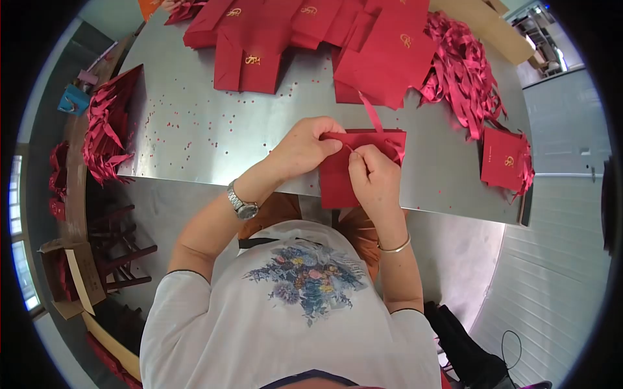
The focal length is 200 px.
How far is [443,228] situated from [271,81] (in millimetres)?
1338

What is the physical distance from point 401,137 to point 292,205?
13.11 inches

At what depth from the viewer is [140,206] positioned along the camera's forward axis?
1083 mm

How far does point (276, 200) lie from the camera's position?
0.495 meters

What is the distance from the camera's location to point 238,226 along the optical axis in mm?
269

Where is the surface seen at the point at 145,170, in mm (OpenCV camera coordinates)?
(-391, -80, 331)

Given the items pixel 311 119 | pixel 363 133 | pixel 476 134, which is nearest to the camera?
pixel 311 119

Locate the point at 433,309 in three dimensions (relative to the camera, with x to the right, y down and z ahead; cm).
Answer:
(86.8, 76.3, 110.7)

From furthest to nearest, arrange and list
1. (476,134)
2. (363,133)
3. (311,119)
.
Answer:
(476,134) → (363,133) → (311,119)

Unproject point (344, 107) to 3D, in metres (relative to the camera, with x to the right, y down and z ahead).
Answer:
(0.059, -0.197, 0.364)

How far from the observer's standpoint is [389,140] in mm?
279

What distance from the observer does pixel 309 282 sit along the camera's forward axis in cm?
27.1

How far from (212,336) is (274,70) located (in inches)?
16.04

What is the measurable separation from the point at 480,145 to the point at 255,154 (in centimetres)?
53.6

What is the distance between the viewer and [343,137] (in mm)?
271

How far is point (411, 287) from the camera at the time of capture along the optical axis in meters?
0.301

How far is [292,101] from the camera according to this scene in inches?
13.34

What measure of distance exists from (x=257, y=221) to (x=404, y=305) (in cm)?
38.2

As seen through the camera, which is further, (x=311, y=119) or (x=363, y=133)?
(x=363, y=133)

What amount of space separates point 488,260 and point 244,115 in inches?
83.17

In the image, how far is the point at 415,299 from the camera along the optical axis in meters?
0.307

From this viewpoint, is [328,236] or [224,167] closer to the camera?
[224,167]

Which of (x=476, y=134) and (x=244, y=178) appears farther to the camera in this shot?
(x=476, y=134)
